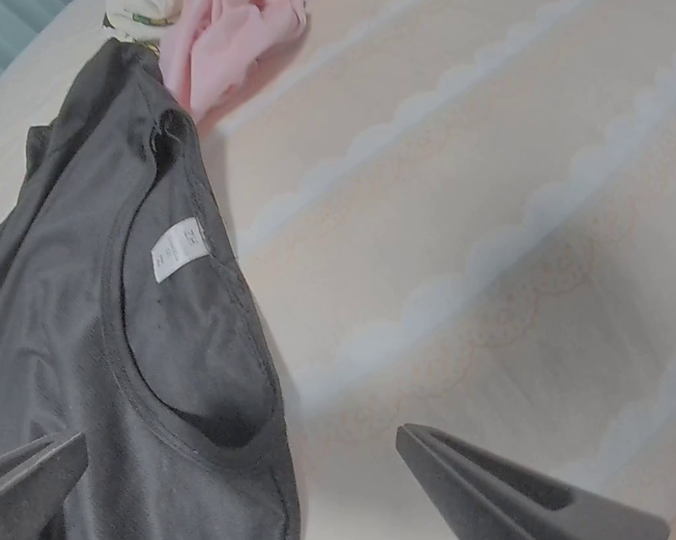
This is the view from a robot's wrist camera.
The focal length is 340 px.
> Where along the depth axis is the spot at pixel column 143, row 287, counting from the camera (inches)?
6.1 inches or so.
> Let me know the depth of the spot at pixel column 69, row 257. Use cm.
17.8 centimetres, roughly.
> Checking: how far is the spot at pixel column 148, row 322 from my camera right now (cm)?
It's about 14.5 centimetres away.
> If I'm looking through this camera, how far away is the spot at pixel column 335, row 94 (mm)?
Its depth is about 175 millimetres.
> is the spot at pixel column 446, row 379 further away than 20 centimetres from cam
No.
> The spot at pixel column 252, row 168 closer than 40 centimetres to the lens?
Yes.
